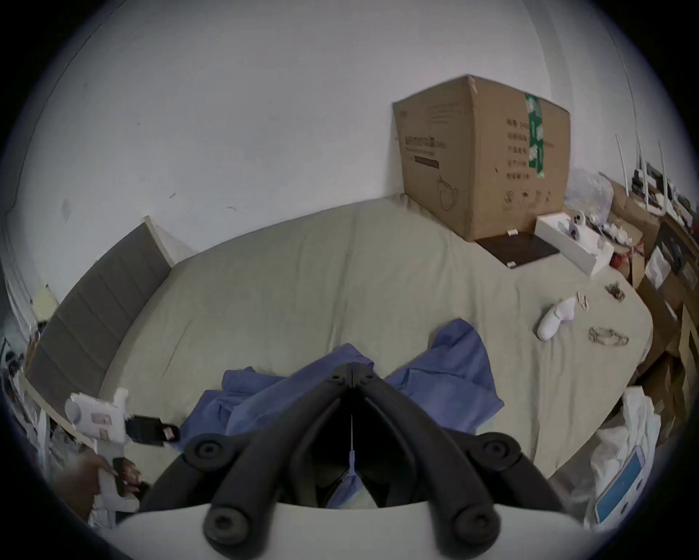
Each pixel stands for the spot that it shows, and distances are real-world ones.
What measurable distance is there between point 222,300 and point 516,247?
3.048ft

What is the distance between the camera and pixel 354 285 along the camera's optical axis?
1.652 ft

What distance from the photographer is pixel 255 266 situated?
0.69m

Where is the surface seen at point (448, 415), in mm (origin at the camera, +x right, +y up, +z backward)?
(136, -184, -223)

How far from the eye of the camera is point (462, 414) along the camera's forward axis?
8.59 inches

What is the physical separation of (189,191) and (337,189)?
827mm

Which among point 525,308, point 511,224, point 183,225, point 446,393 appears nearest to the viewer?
point 446,393

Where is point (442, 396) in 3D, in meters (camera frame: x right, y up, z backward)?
(0.133, -0.165, -0.246)

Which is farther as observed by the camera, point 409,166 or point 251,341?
point 409,166

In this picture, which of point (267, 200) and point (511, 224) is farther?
point (267, 200)

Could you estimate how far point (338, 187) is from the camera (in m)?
0.98

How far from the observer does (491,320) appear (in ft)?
1.11

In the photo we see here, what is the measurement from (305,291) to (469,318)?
15.22 inches

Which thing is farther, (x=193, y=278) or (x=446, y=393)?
(x=193, y=278)

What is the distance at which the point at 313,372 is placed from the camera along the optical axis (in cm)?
30.3

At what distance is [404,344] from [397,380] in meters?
0.07

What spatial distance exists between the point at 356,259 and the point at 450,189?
1.286 ft

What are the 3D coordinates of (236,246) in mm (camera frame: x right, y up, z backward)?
(-564, 170, -923)

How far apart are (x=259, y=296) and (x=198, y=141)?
91.2 cm

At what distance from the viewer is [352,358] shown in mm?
335

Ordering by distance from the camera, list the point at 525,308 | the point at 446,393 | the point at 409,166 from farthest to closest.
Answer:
the point at 409,166, the point at 525,308, the point at 446,393

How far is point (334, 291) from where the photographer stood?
501 mm

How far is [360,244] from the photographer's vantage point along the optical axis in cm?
65.3
